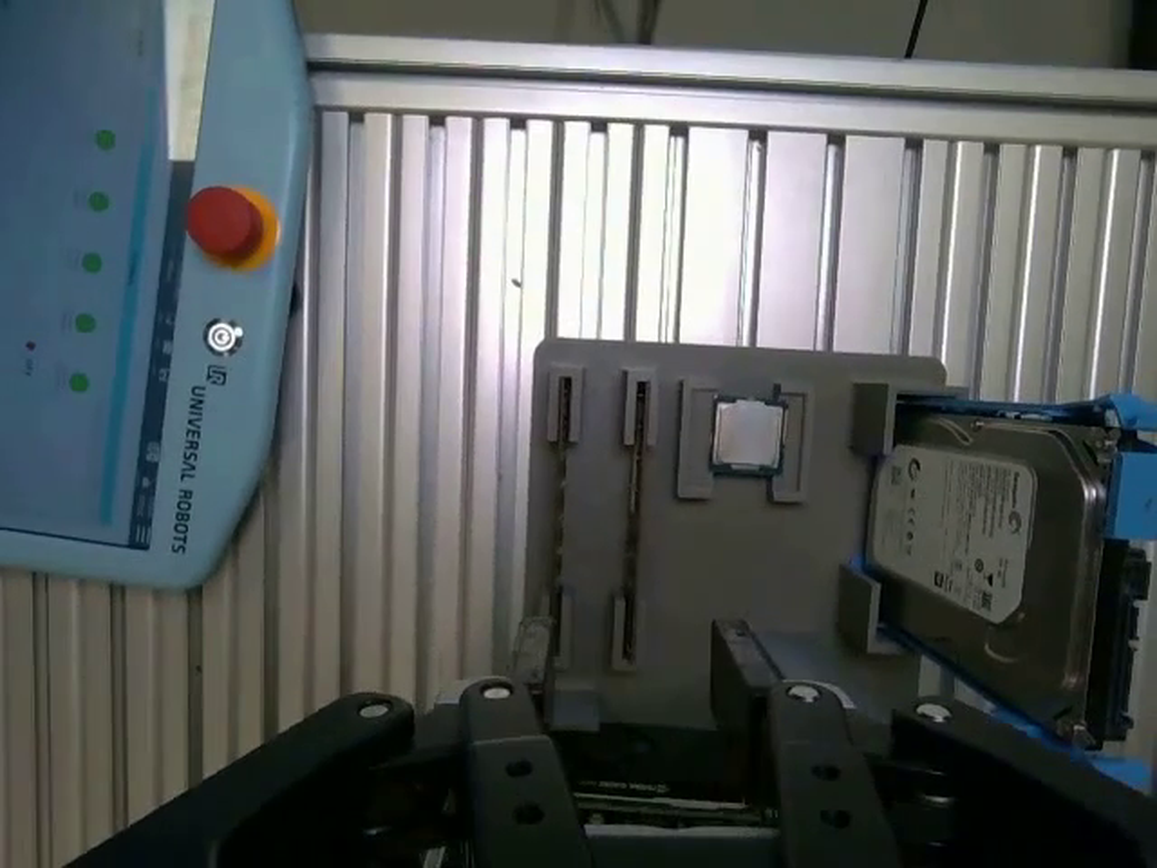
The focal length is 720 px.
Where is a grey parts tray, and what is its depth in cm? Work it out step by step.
Pixel: (700, 487)
Edge pixels: (528, 531), (861, 546)
Size in the image = √((861 − 528)² + (546 − 531)²) = 333 px
Real size ≈ 16.9 cm
Depth = focal length × real size ÷ size in the image = 720 × 16.9 ÷ 333 = 36.5 cm
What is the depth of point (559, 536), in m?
0.357
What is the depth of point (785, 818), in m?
0.078
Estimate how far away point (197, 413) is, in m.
0.326
